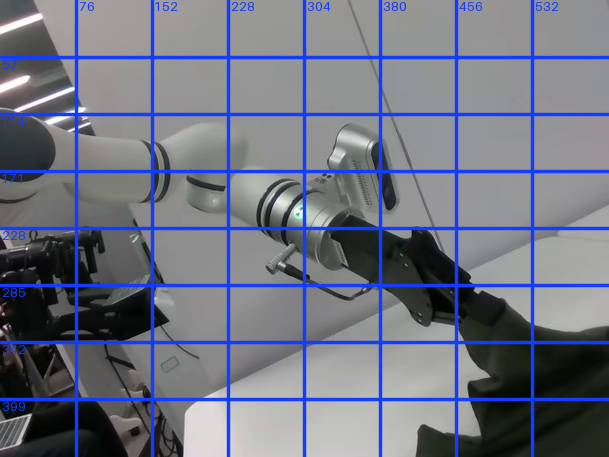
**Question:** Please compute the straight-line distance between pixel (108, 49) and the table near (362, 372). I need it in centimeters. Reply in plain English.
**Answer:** Between pixel (108, 49) and the table near (362, 372), the distance is 53.4 centimetres.

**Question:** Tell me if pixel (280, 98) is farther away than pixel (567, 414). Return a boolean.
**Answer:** true

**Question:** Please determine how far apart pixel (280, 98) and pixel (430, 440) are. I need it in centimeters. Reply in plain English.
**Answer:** The straight-line distance between pixel (280, 98) and pixel (430, 440) is 53.3 centimetres.

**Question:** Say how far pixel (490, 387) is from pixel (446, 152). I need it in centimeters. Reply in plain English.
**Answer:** The Euclidean distance from pixel (490, 387) to pixel (446, 152) measures 49.8 centimetres.

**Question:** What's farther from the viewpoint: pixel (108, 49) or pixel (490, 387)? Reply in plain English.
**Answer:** Comparing pixel (108, 49) with pixel (490, 387), the object at greater depth is pixel (108, 49).

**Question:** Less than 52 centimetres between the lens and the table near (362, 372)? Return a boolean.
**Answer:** false

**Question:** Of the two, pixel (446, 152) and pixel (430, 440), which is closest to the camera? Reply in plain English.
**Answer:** Of the two, pixel (446, 152) and pixel (430, 440), the one nearest the camera is pixel (430, 440).

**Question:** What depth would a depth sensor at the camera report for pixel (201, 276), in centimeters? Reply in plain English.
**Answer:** The depth of pixel (201, 276) is 82.9 centimetres.

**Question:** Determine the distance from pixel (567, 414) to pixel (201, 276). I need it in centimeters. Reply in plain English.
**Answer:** The actual distance between pixel (567, 414) and pixel (201, 276) is close to 53.4 centimetres.

